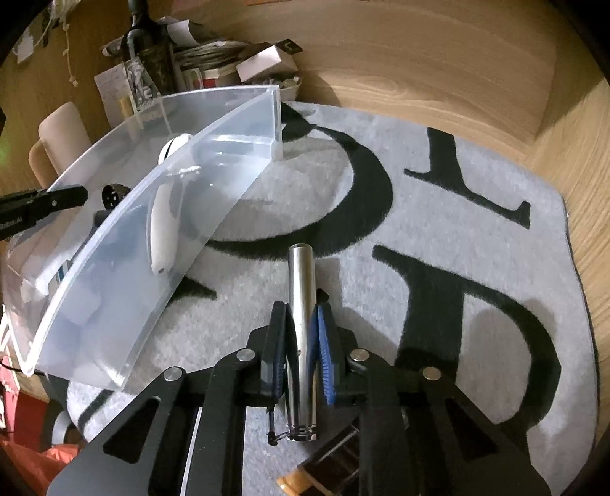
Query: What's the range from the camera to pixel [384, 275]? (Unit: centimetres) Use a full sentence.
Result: The range from the camera to pixel [384, 275] is 14.3 centimetres.
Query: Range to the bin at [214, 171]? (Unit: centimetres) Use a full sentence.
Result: Looking through the camera, the bin at [214, 171] is about 14.6 centimetres away.
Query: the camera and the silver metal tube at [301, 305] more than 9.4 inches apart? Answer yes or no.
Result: no
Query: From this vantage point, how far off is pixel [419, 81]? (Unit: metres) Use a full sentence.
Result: In camera coordinates, pixel [419, 81] has a depth of 0.258 metres.
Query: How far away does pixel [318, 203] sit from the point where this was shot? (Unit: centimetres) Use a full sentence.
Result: From the lens, pixel [318, 203] is about 18.4 centimetres away.
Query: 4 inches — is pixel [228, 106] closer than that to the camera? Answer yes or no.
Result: no
